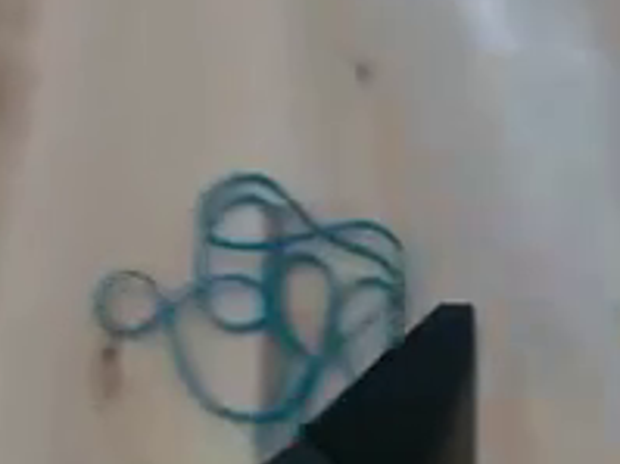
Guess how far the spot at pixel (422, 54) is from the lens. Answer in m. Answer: about 0.398 metres
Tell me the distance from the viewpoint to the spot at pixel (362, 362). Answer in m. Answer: about 0.344 metres
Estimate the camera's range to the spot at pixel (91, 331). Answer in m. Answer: about 0.361 metres
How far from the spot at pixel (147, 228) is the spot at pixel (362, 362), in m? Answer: about 0.094 metres
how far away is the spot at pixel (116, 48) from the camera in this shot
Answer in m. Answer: about 0.414 metres
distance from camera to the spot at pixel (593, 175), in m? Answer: about 0.365 metres
